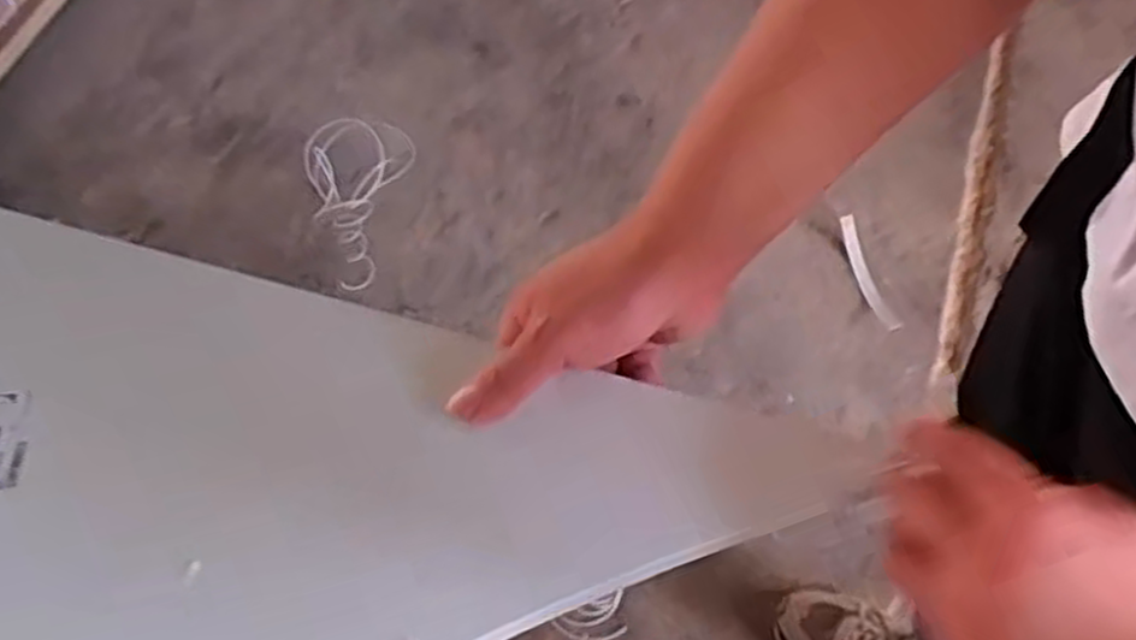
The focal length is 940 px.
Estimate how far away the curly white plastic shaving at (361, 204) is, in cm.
162.7
